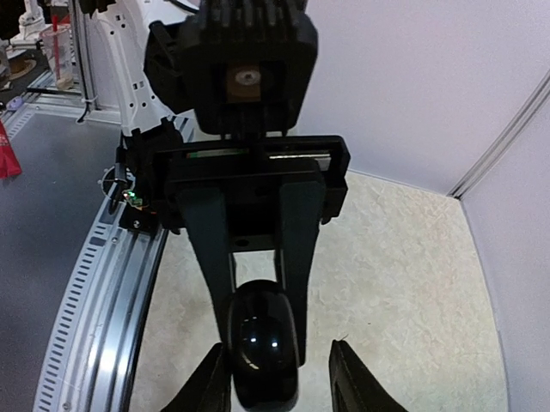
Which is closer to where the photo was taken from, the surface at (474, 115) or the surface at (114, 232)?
the surface at (114, 232)
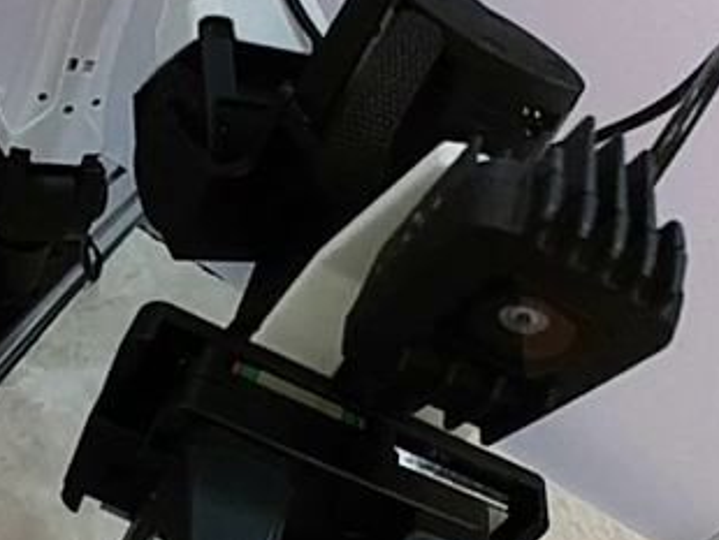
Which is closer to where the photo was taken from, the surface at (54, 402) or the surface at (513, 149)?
the surface at (513, 149)
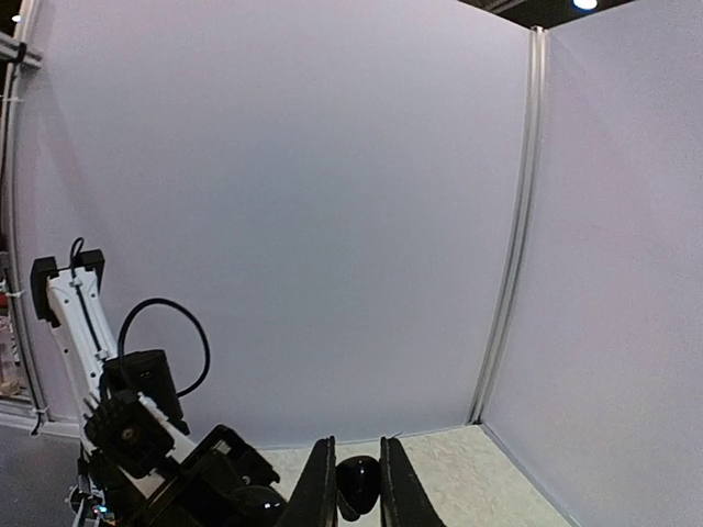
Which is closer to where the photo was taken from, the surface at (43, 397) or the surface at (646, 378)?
the surface at (646, 378)
